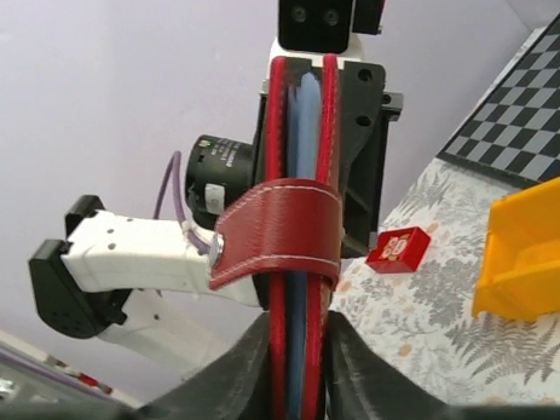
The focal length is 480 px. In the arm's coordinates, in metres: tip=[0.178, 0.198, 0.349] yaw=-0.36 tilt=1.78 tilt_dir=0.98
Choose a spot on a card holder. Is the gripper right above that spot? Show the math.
Card holder: pixel (306, 133)
Spot straight below the gripper: below the picture
Error right in the picture ≈ 0.043 m
Error up in the picture ≈ 0.011 m
Picture right, in the arm's axes = (cos(yaw), sin(yaw)) = (cos(-0.36), sin(-0.36)) = (0.936, -0.352)
Picture up, in the arm's axes = (-sin(yaw), cos(yaw)) = (0.352, 0.936)
Move = error right × picture right + error up × picture up = 0.043 × (0.936, -0.352) + 0.011 × (0.352, 0.936) = (0.044, -0.005) m
New position = tip + move = (0.178, 0.198) + (0.044, -0.005) = (0.222, 0.193) m
Distance to move = √(0.044² + (-0.005)²) = 0.044 m
Lined up (within 0.02 m)? 0.044 ≥ 0.02, so no
